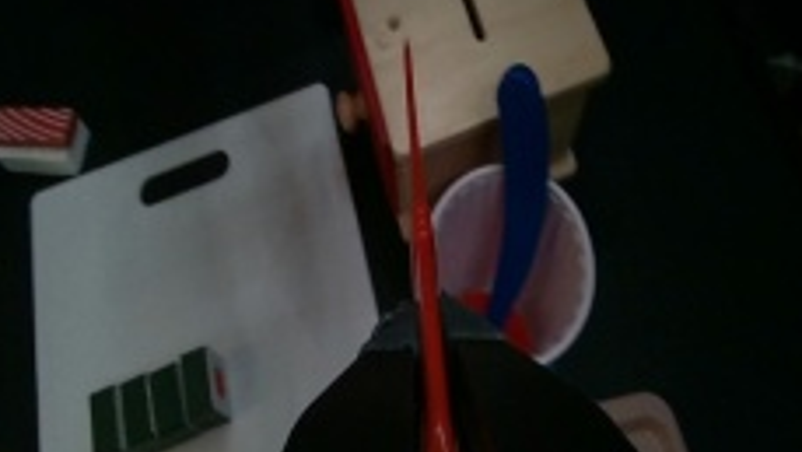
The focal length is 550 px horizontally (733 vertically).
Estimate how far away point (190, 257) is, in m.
0.46
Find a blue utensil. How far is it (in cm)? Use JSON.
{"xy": [523, 145], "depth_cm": 31.2}
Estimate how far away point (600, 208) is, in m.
0.46
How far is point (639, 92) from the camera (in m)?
0.49
